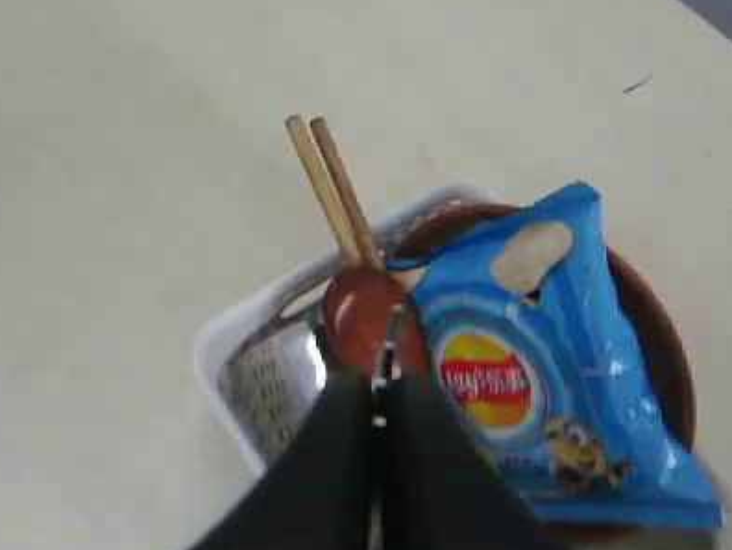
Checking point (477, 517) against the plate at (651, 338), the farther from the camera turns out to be the plate at (651, 338).
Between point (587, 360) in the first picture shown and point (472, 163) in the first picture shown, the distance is 19.3 centimeters.
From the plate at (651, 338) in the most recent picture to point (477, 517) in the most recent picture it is 27.4 centimeters.
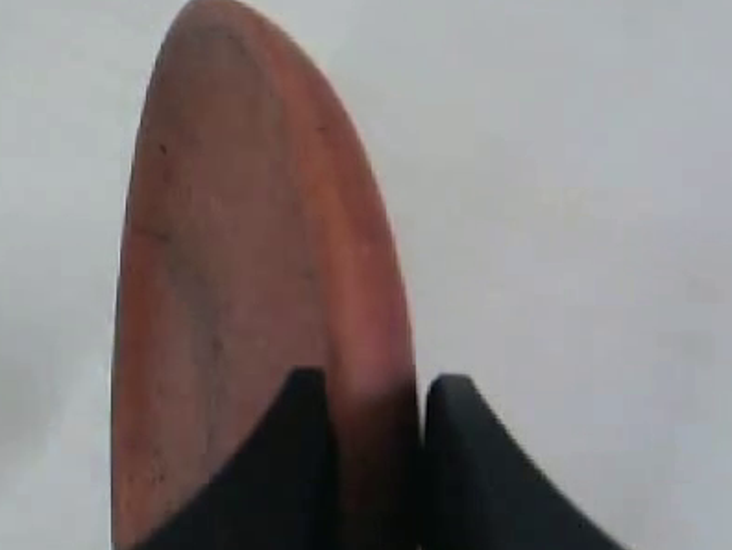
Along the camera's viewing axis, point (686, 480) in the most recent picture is 41.5 centimeters out.
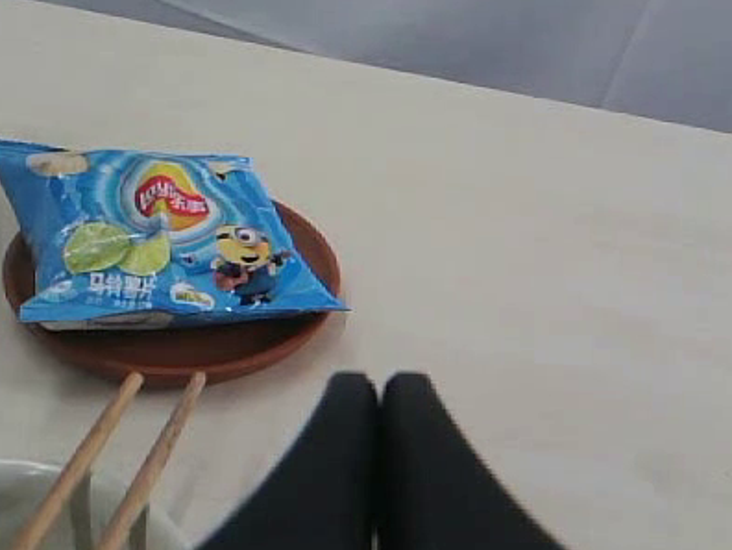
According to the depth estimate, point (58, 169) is 40.0 centimeters from the camera.
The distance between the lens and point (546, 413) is 41.1 centimeters.
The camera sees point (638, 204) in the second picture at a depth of 42.6 centimeters.
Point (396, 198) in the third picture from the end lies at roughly 48.4 centimeters from the camera.
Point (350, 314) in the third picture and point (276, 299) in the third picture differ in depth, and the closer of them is point (276, 299) in the third picture.
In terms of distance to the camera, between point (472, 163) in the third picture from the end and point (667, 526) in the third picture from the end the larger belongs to point (472, 163) in the third picture from the end.
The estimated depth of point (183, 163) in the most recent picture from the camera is 41.6 centimeters.
